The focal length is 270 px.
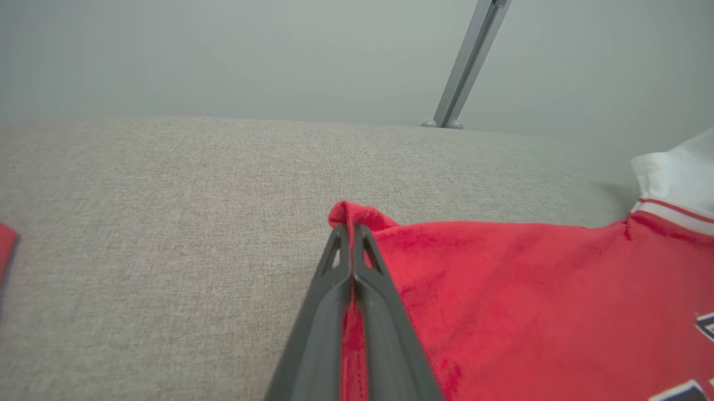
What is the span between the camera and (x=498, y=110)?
0.670 m

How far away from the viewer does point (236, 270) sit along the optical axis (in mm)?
142

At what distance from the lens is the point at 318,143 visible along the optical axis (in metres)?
0.257

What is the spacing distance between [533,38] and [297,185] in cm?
62.9

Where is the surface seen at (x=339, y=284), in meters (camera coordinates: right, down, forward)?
(-0.005, 0.024, 0.074)

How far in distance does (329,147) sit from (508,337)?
7.55 inches

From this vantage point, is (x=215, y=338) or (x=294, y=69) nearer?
(x=215, y=338)

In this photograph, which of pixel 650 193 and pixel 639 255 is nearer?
pixel 639 255

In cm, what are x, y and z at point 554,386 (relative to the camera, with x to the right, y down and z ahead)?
(8.7, 8.4, 11.7)

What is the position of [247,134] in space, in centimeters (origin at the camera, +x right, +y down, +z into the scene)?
(-10.1, -5.6, 25.4)

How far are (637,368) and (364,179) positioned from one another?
0.187m

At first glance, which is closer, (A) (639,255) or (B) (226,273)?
(B) (226,273)

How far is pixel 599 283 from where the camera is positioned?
0.161 m

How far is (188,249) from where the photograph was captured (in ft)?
0.483

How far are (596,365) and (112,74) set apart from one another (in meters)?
0.690

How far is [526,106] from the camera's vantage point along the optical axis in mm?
673

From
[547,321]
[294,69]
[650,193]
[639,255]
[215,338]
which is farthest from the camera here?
[294,69]

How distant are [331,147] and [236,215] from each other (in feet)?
0.368

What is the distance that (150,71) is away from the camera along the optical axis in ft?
1.529

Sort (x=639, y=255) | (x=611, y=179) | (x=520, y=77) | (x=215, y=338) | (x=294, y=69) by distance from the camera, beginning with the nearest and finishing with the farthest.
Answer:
(x=215, y=338) < (x=639, y=255) < (x=611, y=179) < (x=294, y=69) < (x=520, y=77)

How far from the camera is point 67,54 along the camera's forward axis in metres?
0.420

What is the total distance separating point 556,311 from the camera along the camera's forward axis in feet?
0.468

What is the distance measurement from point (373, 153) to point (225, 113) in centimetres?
42.0
